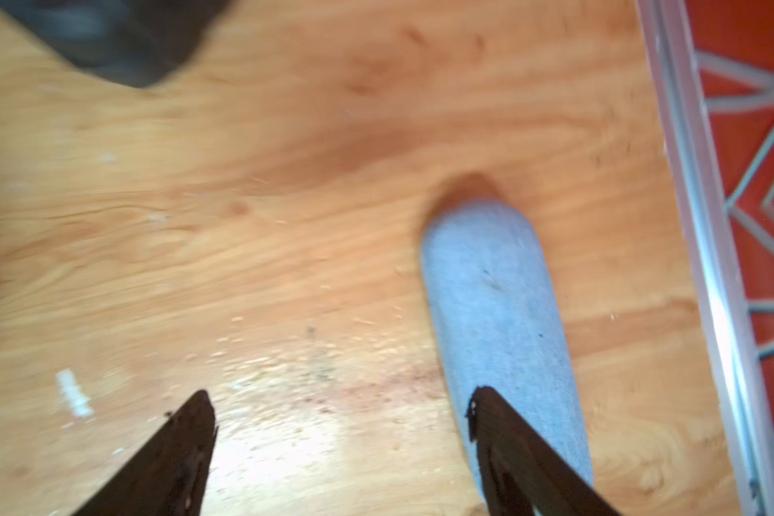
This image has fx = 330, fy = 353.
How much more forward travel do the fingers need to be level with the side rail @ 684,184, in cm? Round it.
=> Around 13cm
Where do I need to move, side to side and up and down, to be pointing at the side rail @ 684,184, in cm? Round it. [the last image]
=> Right by 22cm; up by 1cm
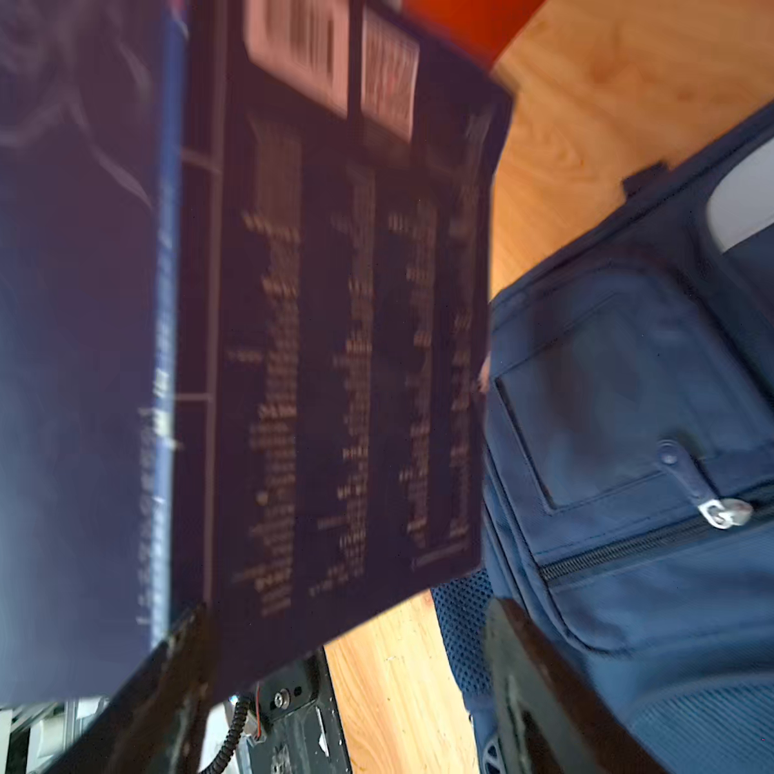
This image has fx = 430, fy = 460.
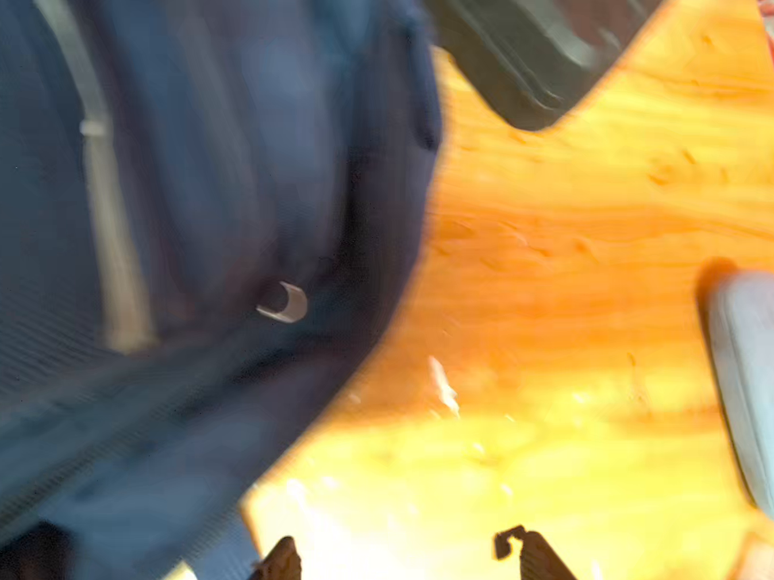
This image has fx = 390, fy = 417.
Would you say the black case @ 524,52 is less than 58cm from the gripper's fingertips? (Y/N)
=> Y
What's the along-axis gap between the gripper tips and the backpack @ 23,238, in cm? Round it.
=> Around 4cm
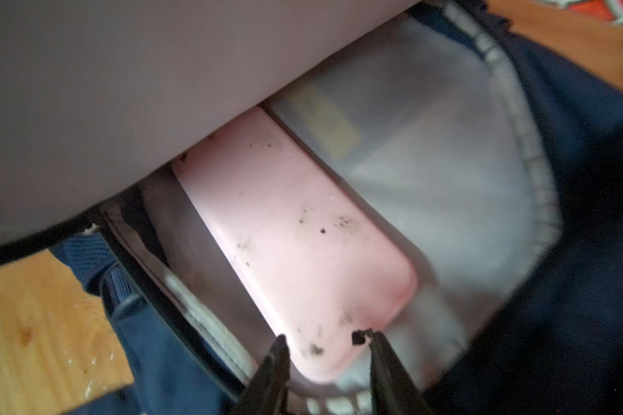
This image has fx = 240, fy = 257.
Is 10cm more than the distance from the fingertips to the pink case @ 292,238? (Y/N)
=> Y
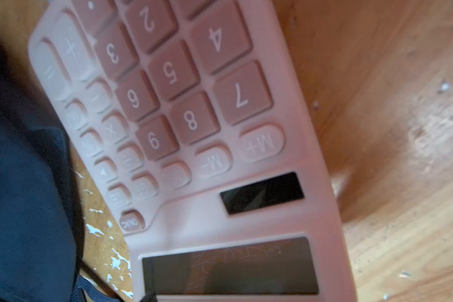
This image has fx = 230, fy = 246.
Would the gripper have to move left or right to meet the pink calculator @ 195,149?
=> Left
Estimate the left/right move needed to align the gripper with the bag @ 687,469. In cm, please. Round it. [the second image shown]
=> Right by 16cm
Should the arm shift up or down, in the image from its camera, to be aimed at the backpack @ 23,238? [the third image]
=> Up
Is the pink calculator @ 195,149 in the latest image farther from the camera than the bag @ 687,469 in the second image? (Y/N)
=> N
